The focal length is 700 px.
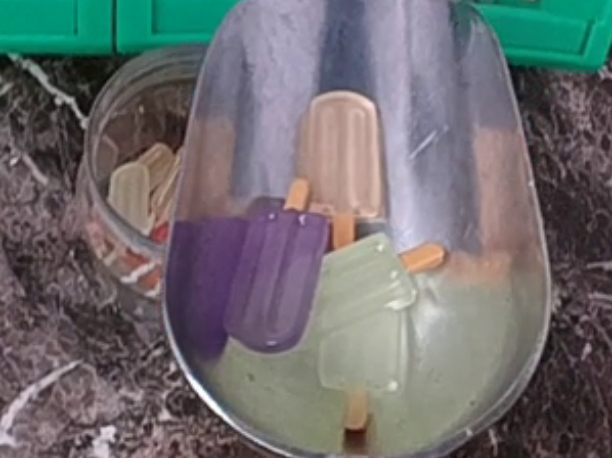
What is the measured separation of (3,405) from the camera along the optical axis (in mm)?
269

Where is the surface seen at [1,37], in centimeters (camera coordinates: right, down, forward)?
(-12.8, -7.6, 26.5)

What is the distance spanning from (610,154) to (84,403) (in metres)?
0.296

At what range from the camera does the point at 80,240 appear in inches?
11.62

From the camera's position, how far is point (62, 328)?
283 millimetres

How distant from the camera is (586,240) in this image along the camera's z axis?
343 millimetres

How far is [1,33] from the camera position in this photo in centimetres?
26.5

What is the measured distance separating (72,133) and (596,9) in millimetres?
261

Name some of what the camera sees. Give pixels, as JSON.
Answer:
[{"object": "glass jar", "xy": [123, 201]}, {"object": "metal scoop", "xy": [389, 105]}]

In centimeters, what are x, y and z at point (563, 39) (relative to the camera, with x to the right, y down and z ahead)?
(12.8, -9.3, 32.2)

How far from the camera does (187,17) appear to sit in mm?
274

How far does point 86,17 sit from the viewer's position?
266 mm

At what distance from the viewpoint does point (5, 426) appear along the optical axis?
267 millimetres
